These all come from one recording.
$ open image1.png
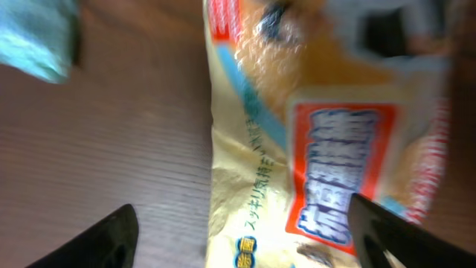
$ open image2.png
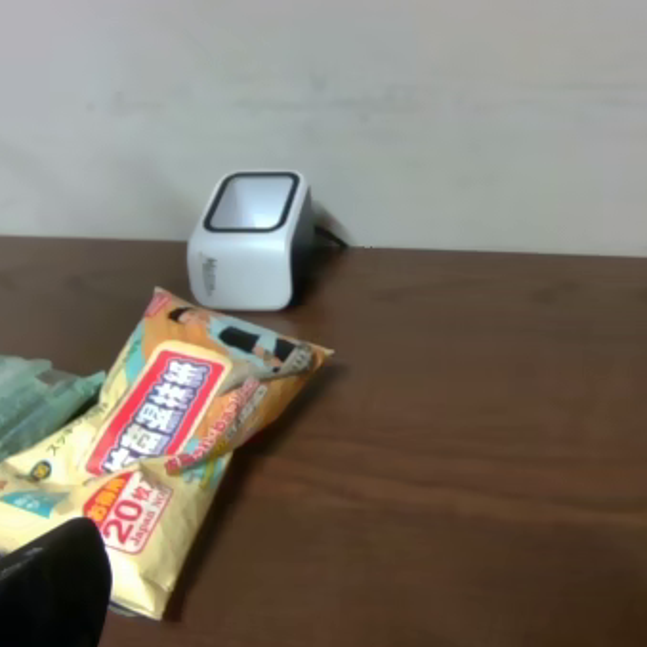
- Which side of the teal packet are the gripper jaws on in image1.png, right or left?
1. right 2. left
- 1
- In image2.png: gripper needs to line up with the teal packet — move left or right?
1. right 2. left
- 2
